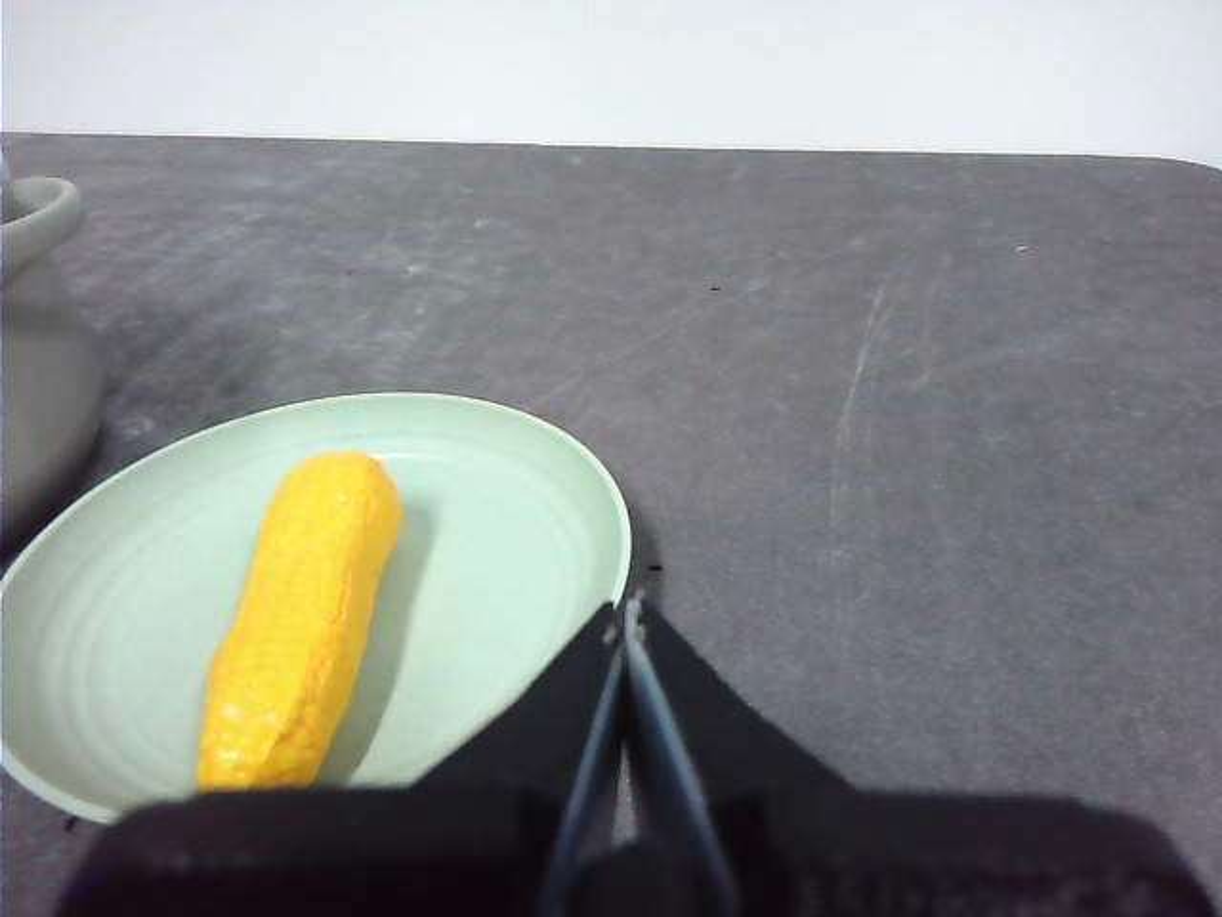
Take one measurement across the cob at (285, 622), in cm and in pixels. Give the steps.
Real size: about 3.8 cm
Endpoints: (237, 606), (366, 649)
Size in the image = sqrt((366 - 237)^2 + (649 - 606)^2) = 136 px
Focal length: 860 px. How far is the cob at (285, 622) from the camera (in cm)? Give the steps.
Depth = focal length * real size / size in the image = 860 * 3.8 / 136 = 24.0 cm
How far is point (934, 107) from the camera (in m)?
0.69
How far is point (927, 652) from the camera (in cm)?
27.5
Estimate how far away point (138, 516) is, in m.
0.32
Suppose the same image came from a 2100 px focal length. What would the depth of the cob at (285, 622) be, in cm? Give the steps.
Depth = focal length * real size / size in the image = 2100 * 3.8 / 136 = 58.7 cm
